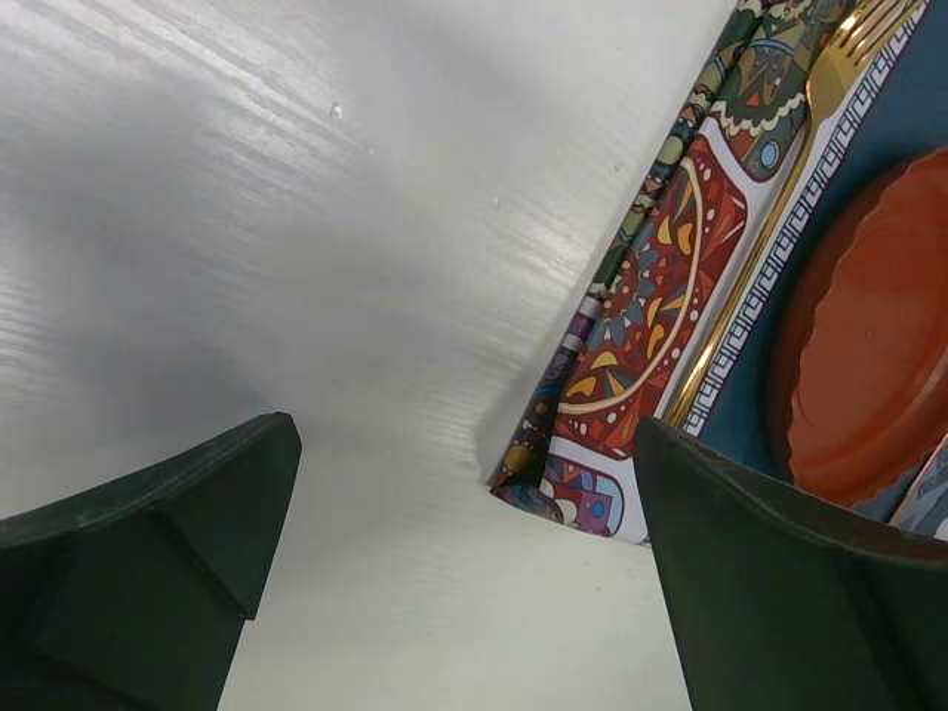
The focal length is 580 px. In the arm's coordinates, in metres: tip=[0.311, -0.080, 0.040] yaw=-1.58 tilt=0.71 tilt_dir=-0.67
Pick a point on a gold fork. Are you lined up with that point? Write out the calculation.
Gold fork: at (769, 224)
Going straight down, the gripper lands at: (417, 381)
Error right in the picture ≈ 0.142 m
Error up in the picture ≈ 0.040 m
Picture right, in the arm's axes = (cos(yaw), sin(yaw)) = (cos(-1.58), sin(-1.58)) = (-0.009, -1.000)
Picture up, in the arm's axes = (-sin(yaw), cos(yaw)) = (1.000, -0.009)
Move = error right × picture right + error up × picture up = 0.142 × (-0.009, -1.000) + 0.040 × (1.000, -0.009) = (0.039, -0.142) m
Goal = tip + move = (0.311, -0.080) + (0.039, -0.142) = (0.350, -0.222) m
Distance to move = √(0.039² + (-0.142)²) = 0.147 m
Lined up (within 0.02 m)? 0.147 ≥ 0.02, so no
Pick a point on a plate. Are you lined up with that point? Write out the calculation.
Plate: at (868, 341)
Going straight down, the gripper lands at: (417, 381)
Error right in the picture ≈ 0.236 m
Error up in the picture ≈ -0.021 m (measured parallel to the ground, though from here the point appears above the landing spot)
Picture right, in the arm's axes = (cos(yaw), sin(yaw)) = (cos(-1.58), sin(-1.58)) = (-0.009, -1.000)
Picture up, in the arm's axes = (-sin(yaw), cos(yaw)) = (1.000, -0.009)
Move = error right × picture right + error up × picture up = 0.236 × (-0.009, -1.000) + (-0.021) × (1.000, -0.009) = (-0.023, -0.236) m
Goal = tip + move = (0.311, -0.080) + (-0.023, -0.236) = (0.288, -0.316) m
Distance to move = √((-0.023)² + (-0.236)²) = 0.237 m
Lined up (within 0.02 m)? 0.237 ≥ 0.02, so no
